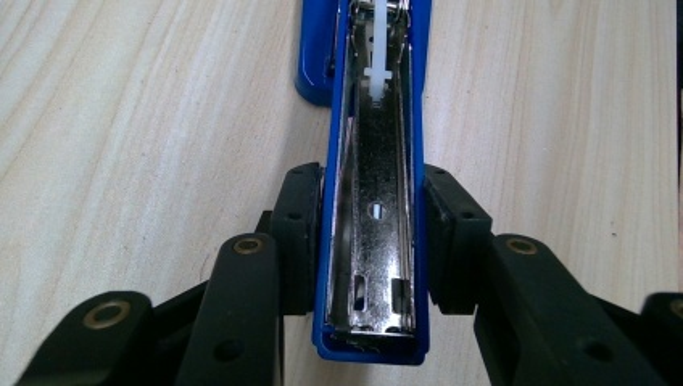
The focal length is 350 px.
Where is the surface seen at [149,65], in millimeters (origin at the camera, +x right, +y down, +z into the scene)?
(-72, -48, 130)

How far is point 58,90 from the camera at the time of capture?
0.124 m

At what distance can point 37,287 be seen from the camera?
10.9 centimetres

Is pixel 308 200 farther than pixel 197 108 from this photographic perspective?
No

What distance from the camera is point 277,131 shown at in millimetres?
131

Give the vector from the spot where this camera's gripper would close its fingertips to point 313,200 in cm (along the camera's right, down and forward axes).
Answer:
(-1.7, 0.0, -2.7)

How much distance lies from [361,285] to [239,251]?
0.029 m

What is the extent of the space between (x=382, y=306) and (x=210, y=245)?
2.65 inches

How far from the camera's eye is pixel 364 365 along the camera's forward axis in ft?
0.381

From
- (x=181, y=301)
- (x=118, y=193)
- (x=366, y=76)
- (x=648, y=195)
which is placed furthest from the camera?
(x=648, y=195)

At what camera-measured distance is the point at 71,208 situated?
0.115m

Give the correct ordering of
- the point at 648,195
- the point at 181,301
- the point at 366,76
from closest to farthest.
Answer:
the point at 181,301 < the point at 366,76 < the point at 648,195

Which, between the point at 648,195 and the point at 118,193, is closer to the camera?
the point at 118,193

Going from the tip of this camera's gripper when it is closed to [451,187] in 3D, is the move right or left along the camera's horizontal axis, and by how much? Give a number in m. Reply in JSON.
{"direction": "right", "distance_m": 0.017}

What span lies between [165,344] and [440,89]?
131 mm

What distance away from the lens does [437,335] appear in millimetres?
122

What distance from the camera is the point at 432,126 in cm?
14.0

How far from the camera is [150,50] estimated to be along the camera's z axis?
0.431 ft

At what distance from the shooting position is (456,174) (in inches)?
5.39

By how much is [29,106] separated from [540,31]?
20.9cm

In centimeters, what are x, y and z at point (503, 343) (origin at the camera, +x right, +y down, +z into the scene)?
(3.1, 2.9, 6.8)

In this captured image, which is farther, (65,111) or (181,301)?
(65,111)

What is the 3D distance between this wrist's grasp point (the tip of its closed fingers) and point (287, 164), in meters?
0.036

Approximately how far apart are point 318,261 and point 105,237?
80 millimetres

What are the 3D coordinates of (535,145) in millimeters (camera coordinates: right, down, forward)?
(81, -20, 145)

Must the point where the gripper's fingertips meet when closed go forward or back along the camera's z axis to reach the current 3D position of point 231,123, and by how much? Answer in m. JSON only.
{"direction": "forward", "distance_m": 0.018}
